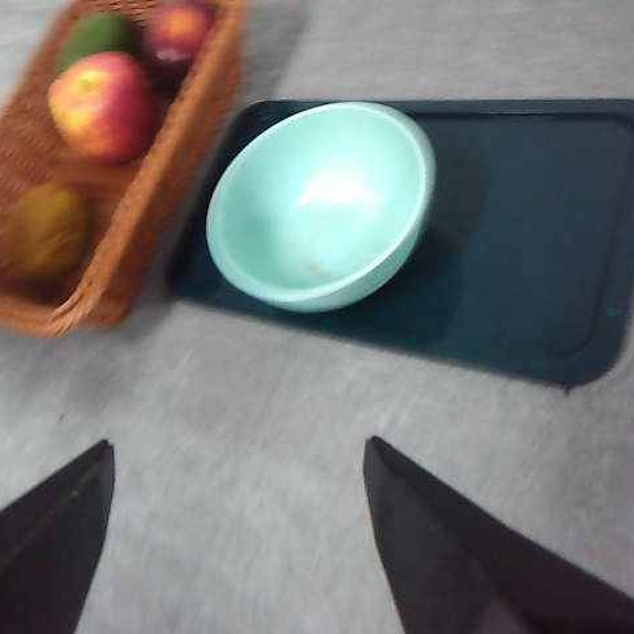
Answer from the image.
<question>In the camera's image, would moving the yellow-brown fruit straight to the right head it toward the dark purple fruit seen at (180, 29)?
[1] yes [2] no</question>
<answer>1</answer>
<question>After a horizontal flip of the image, would the dark purple fruit seen at (180, 29) sit on the left side of the yellow-brown fruit?
[1] yes [2] no</question>
<answer>1</answer>
<question>Which answer, right or left, is the true side of the gripper where the red-yellow apple sits in the camera view?
[1] right [2] left</question>
<answer>2</answer>
<question>Suppose the red-yellow apple was the goal and the gripper had been traveling to the left as the camera sees it. Has it stopped short or overshot?
[1] stopped short [2] overshot</question>
<answer>1</answer>
<question>As the wrist camera sees it, which direction, left or right, brings the gripper toward contact with the green fruit seen at (97, 32)?
[1] left [2] right</question>
<answer>1</answer>
<question>In a per-half count of items, which half's total, left or right, does the green fruit seen at (97, 32) not add to?
[1] left [2] right</question>
<answer>2</answer>
